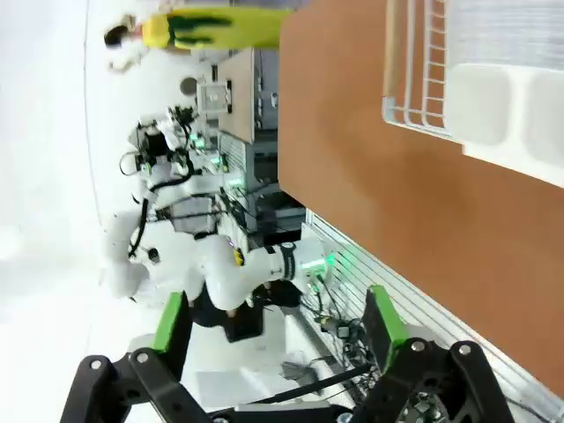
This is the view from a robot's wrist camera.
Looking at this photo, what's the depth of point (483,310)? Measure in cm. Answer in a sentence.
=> The z-distance from the camera to point (483,310) is 39.3 centimeters.
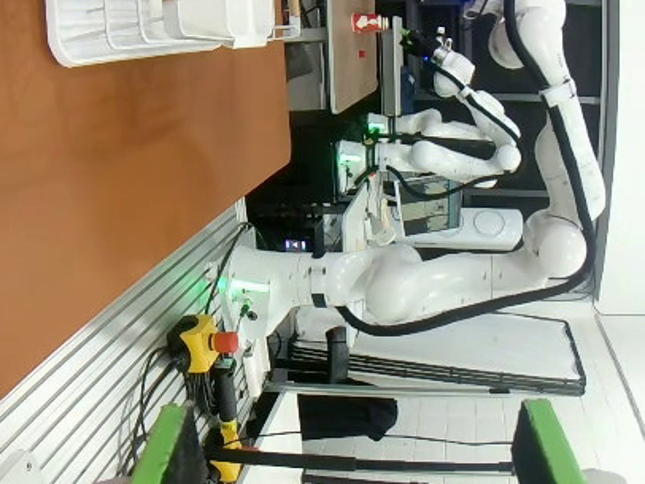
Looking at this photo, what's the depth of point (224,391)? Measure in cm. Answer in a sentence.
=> The z-distance from the camera to point (224,391) is 101.8 centimeters.
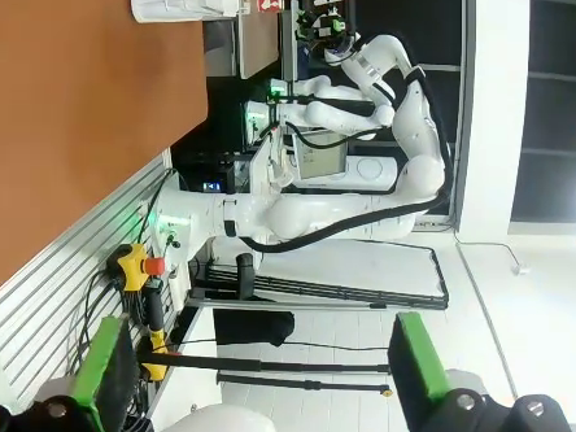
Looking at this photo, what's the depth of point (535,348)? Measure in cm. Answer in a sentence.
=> The z-distance from the camera to point (535,348) is 320.9 centimeters.
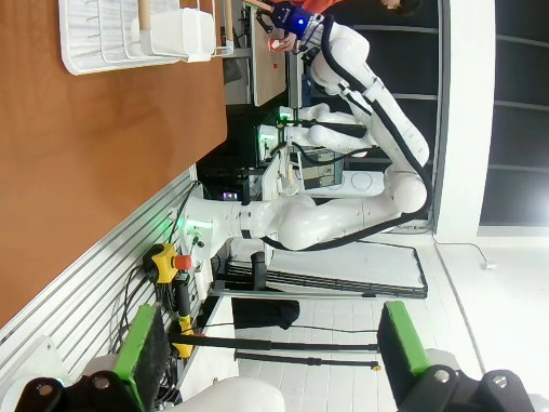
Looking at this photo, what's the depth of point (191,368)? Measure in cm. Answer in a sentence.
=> The z-distance from the camera to point (191,368) is 110.2 centimeters.
